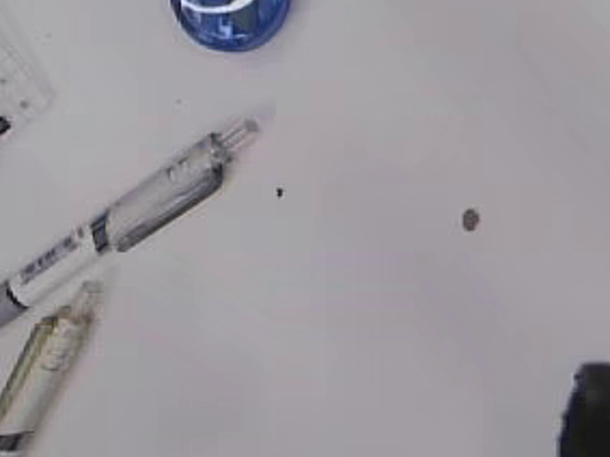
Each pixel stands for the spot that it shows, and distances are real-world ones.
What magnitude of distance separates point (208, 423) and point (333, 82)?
0.12 meters

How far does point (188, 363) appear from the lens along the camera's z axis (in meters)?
0.35

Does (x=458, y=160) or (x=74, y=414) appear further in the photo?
(x=74, y=414)

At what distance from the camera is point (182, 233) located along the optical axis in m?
0.34

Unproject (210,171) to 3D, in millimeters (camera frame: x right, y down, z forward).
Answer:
(-30, -18, 330)

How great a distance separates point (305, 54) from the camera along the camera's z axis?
329 mm

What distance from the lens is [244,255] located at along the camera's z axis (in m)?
0.34

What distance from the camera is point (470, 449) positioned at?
33.9cm

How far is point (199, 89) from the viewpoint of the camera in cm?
33.5

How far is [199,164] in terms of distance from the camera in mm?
330

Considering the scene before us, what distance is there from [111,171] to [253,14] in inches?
2.85

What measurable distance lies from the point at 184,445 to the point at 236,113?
0.363ft

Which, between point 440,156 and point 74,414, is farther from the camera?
point 74,414

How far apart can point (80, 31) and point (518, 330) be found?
168 mm

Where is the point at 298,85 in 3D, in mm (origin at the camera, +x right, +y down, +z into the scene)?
(-2, -45, 331)

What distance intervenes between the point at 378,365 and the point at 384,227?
0.145 ft

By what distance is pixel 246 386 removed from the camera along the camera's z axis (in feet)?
1.14

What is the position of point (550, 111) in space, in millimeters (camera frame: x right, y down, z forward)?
(75, -36, 323)

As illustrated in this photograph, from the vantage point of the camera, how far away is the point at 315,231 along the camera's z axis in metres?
0.34

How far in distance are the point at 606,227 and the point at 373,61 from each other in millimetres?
87
